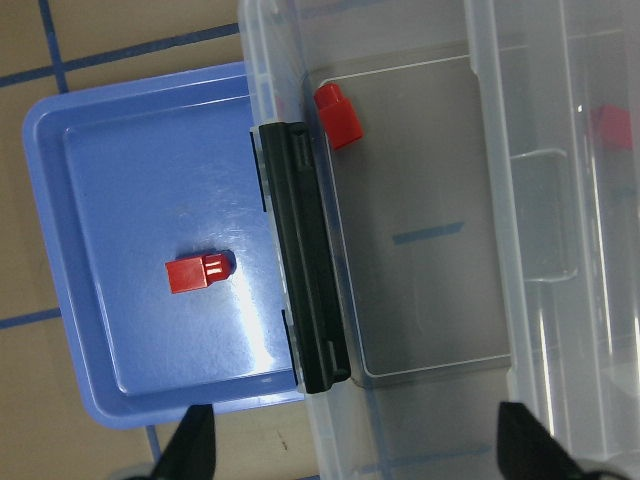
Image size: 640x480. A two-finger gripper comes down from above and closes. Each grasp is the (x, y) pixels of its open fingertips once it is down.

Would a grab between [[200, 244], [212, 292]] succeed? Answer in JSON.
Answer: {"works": true}

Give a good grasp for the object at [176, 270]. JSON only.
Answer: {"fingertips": [[197, 244], [208, 294]]}

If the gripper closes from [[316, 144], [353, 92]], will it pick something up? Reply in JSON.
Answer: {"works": true}

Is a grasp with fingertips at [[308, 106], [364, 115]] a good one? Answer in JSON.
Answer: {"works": true}

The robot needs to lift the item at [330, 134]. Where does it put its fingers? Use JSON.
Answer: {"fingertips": [[311, 128], [362, 106]]}

